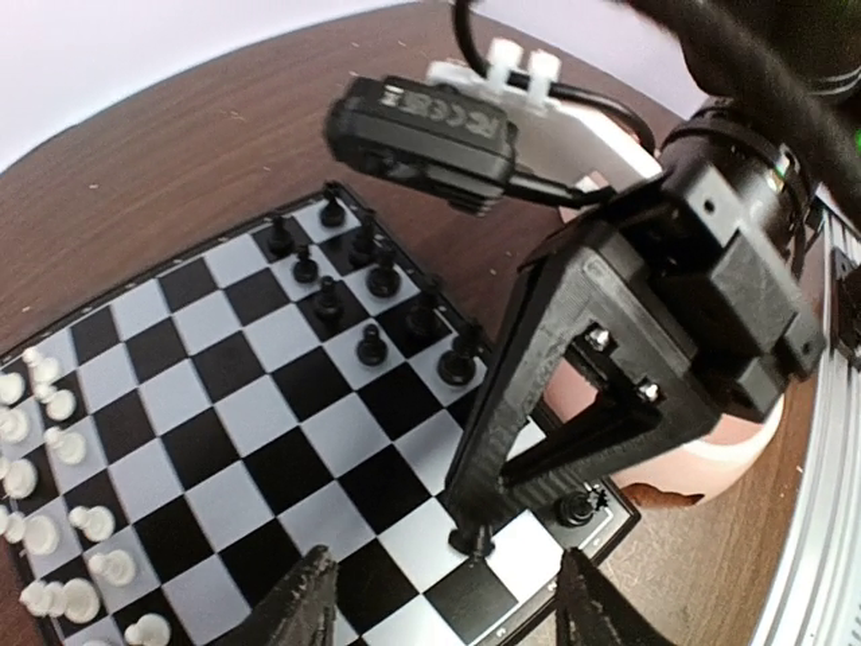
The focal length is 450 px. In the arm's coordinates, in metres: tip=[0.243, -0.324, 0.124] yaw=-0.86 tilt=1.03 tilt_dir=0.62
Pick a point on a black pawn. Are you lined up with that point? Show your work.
Black pawn: at (371, 350)
Going straight down, the gripper lands at: (411, 588)
Error right in the image ≈ -0.025 m
Error up in the image ≈ 0.110 m
Image right, in the arm's axes = (cos(yaw), sin(yaw)) = (cos(-0.86), sin(-0.86)) = (0.652, -0.758)
Image up, in the arm's axes = (-sin(yaw), cos(yaw)) = (0.758, 0.652)
Move = error right · image right + error up · image up = -0.025 · (0.652, -0.758) + 0.110 · (0.758, 0.652) = (0.067, 0.091) m
Goal = tip + move = (0.243, -0.324) + (0.067, 0.091) = (0.310, -0.233) m
Length of the move = √(0.067² + 0.091²) = 0.113 m
Lined up (within 0.02 m)? 0.113 ≥ 0.02, so no
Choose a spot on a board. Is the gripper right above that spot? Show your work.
Board: at (246, 443)
Going straight down, the gripper lands at: (411, 588)
Error right in the image ≈ -0.079 m
Error up in the image ≈ 0.058 m
Image right, in the arm's axes = (cos(yaw), sin(yaw)) = (cos(-0.86), sin(-0.86)) = (0.652, -0.758)
Image up, in the arm's axes = (-sin(yaw), cos(yaw)) = (0.758, 0.652)
Move = error right · image right + error up · image up = -0.079 · (0.652, -0.758) + 0.058 · (0.758, 0.652) = (-0.008, 0.098) m
Goal = tip + move = (0.243, -0.324) + (-0.008, 0.098) = (0.235, -0.226) m
Length of the move = √((-0.008)² + 0.098²) = 0.098 m
Lined up (within 0.02 m)? 0.098 ≥ 0.02, so no
